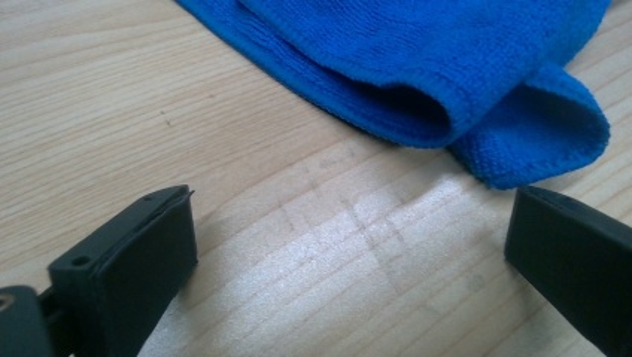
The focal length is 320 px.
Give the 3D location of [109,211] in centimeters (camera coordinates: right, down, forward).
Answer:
(-6.7, 1.1, 10.4)

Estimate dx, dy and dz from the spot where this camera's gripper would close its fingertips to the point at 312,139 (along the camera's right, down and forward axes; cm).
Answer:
(-1.1, -2.2, 0.2)

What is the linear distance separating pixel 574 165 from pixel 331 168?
75 millimetres

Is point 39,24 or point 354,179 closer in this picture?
point 354,179

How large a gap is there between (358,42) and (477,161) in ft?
0.205

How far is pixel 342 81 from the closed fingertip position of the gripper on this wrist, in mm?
44

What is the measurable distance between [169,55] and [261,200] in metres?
0.078

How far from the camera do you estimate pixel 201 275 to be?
0.095 meters

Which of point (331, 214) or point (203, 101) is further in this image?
point (203, 101)

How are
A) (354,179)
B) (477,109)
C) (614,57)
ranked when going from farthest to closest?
1. (614,57)
2. (354,179)
3. (477,109)

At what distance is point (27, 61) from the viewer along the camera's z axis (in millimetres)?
133

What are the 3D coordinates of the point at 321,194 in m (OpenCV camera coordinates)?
(0.002, 0.005, 0.106)

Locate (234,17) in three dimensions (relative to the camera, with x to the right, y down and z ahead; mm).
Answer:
(-35, -69, 138)

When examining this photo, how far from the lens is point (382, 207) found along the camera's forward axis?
0.342 ft

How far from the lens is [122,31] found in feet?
0.462

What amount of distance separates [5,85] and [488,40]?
6.97 inches

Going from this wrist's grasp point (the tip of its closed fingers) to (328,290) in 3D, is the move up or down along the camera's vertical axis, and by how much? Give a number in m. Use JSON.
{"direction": "down", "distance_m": 0.025}

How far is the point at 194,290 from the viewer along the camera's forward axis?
0.093 m

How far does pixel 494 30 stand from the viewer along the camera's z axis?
0.097 meters

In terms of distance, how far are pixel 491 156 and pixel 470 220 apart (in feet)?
0.072

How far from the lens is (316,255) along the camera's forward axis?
9.8cm

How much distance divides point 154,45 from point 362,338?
0.139m

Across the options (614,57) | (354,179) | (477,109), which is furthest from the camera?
(614,57)

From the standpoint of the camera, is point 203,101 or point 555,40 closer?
point 555,40

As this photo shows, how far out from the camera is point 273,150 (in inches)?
4.48

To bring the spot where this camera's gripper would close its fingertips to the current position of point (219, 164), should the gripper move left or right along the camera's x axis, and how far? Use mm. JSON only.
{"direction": "left", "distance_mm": 43}

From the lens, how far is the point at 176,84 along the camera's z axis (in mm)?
127
